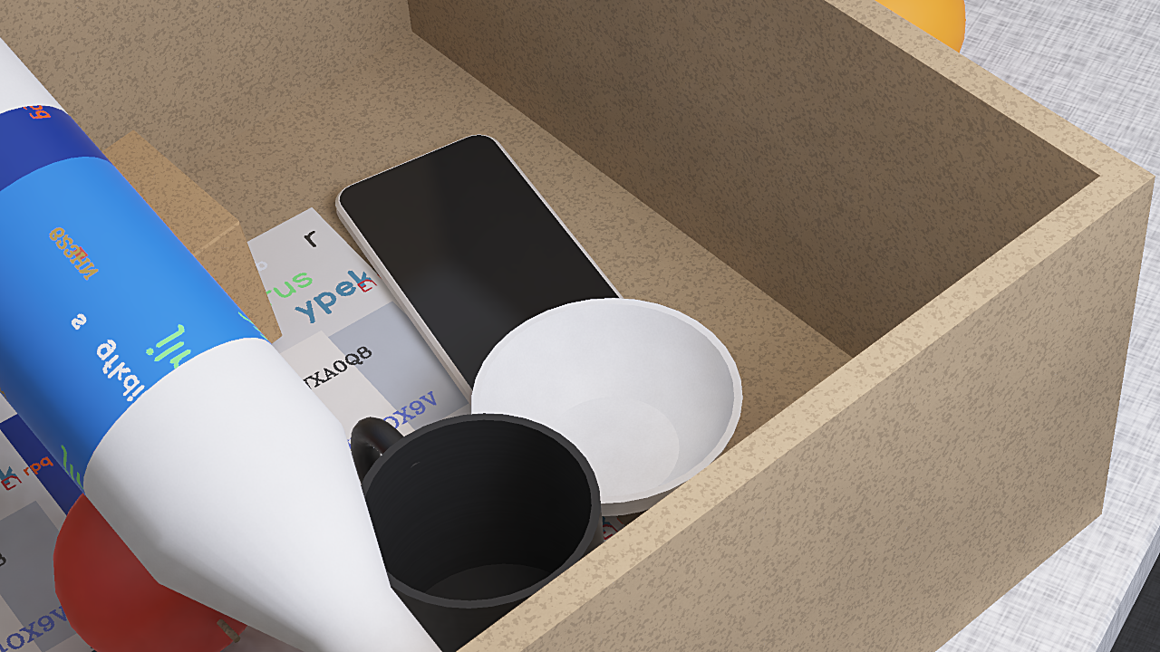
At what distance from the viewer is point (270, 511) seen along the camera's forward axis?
73.1 centimetres

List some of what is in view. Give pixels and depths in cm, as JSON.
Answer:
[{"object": "mug", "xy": [475, 515], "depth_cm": 84.7}]

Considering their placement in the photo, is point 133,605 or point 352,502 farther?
point 133,605

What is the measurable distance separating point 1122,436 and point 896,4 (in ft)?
0.66

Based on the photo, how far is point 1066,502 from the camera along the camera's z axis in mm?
847

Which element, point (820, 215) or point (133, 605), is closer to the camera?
point (133, 605)

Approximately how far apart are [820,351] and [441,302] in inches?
5.90

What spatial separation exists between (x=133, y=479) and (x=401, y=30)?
0.38m

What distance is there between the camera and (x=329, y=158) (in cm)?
102.5

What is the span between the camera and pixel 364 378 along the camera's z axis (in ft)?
3.08

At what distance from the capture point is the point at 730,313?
0.95m

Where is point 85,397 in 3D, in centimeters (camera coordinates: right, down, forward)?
(-15.2, 2.2, 74.5)

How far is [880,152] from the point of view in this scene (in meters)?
0.84

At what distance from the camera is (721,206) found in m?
0.95

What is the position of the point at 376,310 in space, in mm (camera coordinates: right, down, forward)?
(-81, -6, 963)

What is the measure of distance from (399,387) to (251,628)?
0.12 meters

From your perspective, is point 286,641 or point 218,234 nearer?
point 286,641

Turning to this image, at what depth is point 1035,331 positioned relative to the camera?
75.4cm
